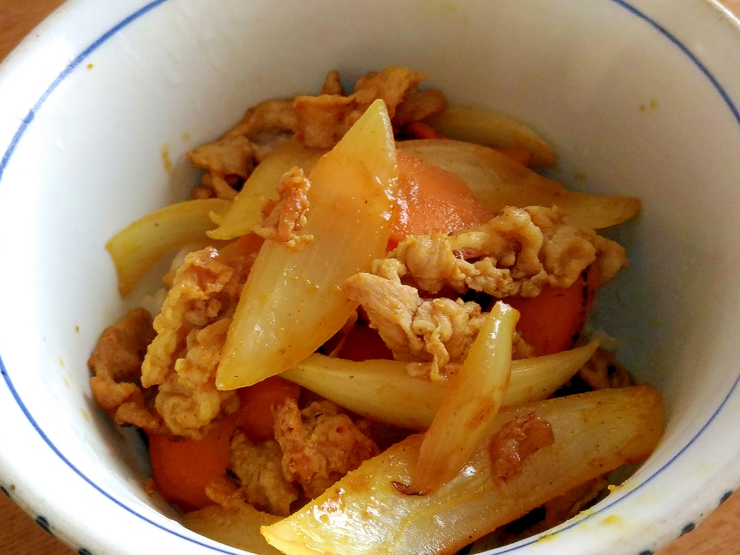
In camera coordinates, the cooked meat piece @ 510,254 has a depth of 15.7 centimetres.
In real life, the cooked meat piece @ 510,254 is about 4.0 centimetres long.
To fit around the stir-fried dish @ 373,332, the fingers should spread 9.5 centimetres.
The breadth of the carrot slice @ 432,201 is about 1.8 centimetres.
